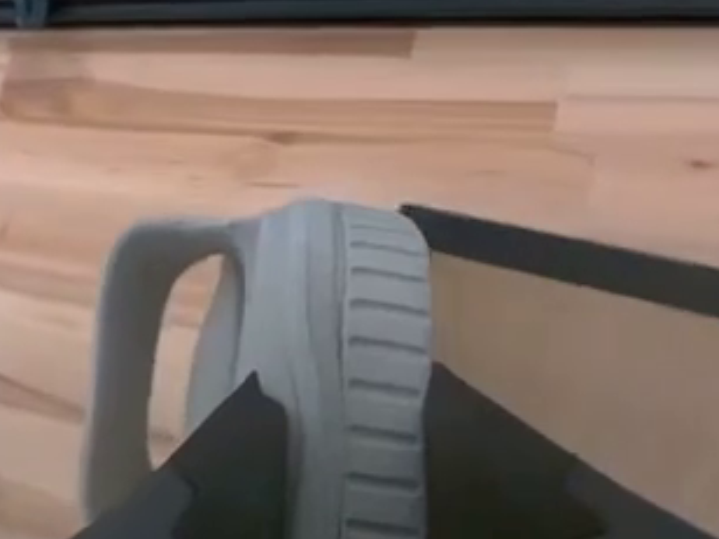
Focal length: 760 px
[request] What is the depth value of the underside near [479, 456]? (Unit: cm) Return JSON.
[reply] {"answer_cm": 7.9}
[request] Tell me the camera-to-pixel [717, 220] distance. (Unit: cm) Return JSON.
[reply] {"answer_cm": 34.7}
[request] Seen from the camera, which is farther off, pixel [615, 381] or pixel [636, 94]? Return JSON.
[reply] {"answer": "pixel [636, 94]"}
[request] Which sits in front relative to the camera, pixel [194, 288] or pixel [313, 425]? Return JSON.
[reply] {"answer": "pixel [313, 425]"}
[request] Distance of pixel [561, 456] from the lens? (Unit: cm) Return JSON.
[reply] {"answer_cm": 7.9}
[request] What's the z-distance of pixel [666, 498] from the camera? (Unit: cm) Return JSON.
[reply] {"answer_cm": 20.2}
